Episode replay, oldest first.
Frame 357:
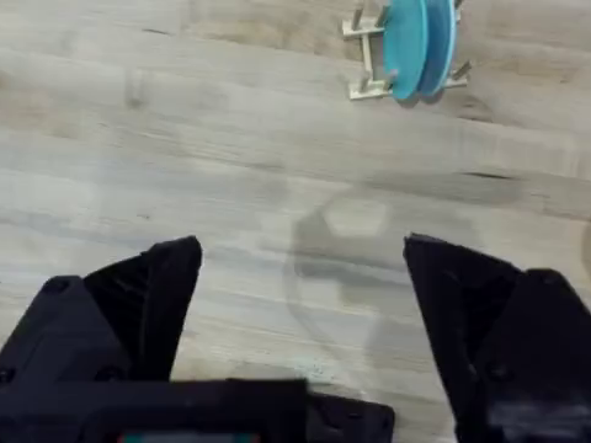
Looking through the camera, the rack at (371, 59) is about 50 cm away.
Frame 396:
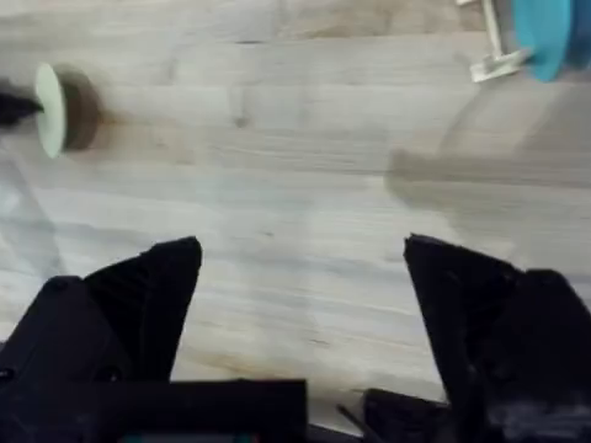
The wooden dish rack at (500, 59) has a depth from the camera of 39 cm.
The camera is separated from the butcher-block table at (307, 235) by 51 cm.
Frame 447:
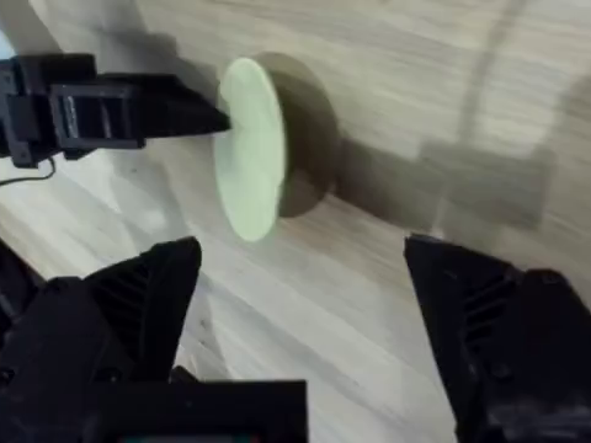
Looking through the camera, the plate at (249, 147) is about 30 cm away.
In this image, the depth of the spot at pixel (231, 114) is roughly 31 cm.
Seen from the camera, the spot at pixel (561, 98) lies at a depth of 20 cm.
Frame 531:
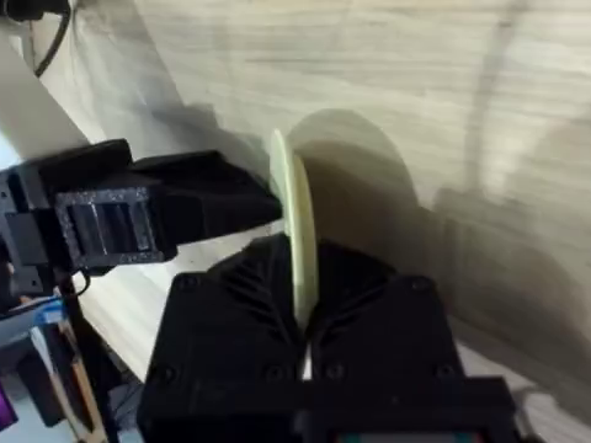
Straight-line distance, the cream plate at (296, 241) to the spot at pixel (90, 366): 138 cm.
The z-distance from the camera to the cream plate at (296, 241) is 16 cm.
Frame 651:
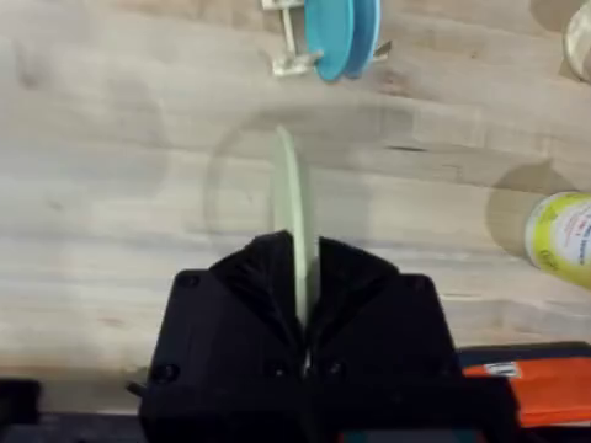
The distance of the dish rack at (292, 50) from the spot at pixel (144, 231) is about 25 cm.
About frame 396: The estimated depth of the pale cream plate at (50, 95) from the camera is 58 cm.
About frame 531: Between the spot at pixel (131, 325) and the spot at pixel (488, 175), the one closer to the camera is the spot at pixel (488, 175).
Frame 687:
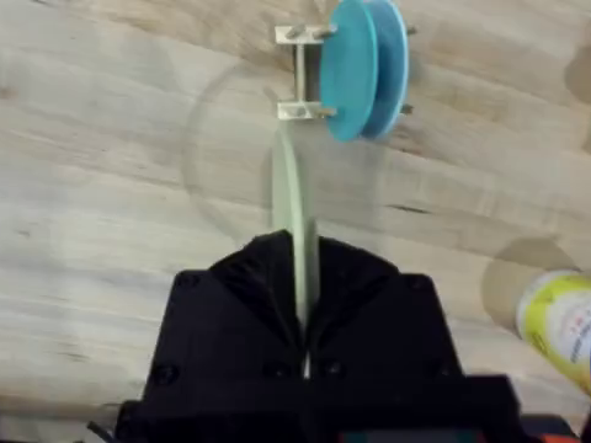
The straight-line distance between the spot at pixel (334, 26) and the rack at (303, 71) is 6 cm.
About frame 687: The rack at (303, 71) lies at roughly 43 cm from the camera.
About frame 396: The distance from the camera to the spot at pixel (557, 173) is 40 cm.
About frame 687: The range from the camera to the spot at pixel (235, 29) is 42 cm.
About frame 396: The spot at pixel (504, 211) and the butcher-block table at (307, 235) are 20 cm apart.
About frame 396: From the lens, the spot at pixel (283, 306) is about 54 cm away.
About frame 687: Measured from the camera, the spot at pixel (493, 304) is 54 cm away.
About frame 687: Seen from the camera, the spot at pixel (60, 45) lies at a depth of 40 cm.
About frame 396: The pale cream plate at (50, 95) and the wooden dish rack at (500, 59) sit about 53 cm from each other.
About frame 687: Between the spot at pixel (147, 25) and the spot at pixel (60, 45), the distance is 8 cm.
